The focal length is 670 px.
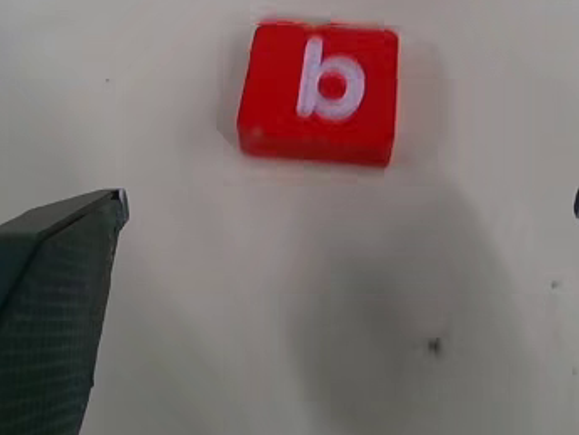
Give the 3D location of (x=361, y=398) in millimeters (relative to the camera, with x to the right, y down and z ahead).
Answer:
(13, 31, 116)

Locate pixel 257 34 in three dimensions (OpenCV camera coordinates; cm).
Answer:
(-0.7, -4.0, 14.3)

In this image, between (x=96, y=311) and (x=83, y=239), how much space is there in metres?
0.012

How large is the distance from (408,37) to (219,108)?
0.047 m

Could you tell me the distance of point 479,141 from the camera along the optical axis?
0.137m

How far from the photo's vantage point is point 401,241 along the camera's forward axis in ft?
0.422

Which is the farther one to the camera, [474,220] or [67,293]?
[474,220]

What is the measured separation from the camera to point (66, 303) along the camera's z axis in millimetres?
81

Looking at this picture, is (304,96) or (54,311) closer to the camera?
(54,311)

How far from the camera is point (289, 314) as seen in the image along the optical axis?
12.4cm

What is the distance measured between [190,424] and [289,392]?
0.057 feet

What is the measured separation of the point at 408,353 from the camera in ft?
0.391

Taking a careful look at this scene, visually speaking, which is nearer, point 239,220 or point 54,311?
point 54,311

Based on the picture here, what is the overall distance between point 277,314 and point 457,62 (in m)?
0.070

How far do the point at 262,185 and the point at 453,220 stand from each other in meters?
0.039

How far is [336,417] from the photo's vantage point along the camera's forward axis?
0.115 meters

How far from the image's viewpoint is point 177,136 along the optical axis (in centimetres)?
14.3

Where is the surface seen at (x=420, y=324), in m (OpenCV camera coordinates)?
(0.024, 0.019, 0.121)

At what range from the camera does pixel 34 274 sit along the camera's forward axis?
0.239 feet

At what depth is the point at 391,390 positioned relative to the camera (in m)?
0.117

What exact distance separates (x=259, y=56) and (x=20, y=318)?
86mm
